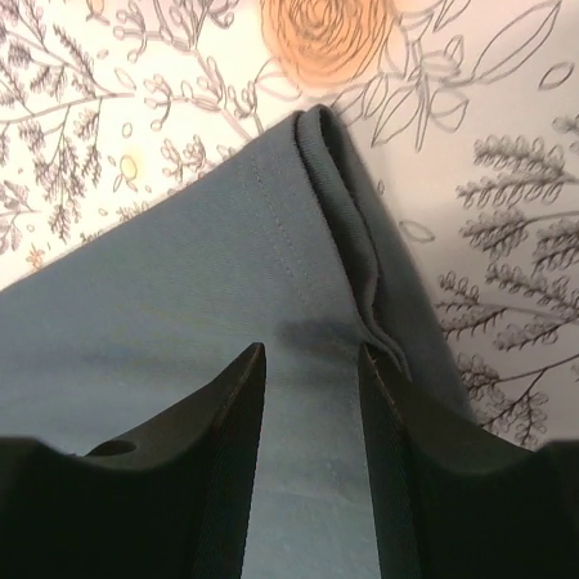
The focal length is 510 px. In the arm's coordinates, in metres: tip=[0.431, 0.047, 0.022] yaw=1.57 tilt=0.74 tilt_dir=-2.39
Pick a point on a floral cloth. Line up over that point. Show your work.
Floral cloth: pixel (538, 116)
Where the gripper would land: (333, 338)
Gap right in the image ≈ 0.051 m
Gap up in the image ≈ 0.067 m
Image right, in the arm's axes = (cos(yaw), sin(yaw)) = (cos(1.57), sin(1.57)) = (0.001, 1.000)
Image up, in the arm's axes = (-sin(yaw), cos(yaw)) = (-1.000, 0.001)
Move = gap right · image right + gap up · image up = 0.051 · (0.001, 1.000) + 0.067 · (-1.000, 0.001) = (-0.067, 0.051) m
Goal = tip + move = (0.431, 0.047) + (-0.067, 0.051) = (0.364, 0.098) m
Length of the move = √((-0.067)² + 0.051²) = 0.084 m
Lined up to begin with (within 0.02 m)? 0.084 ≥ 0.02, so no
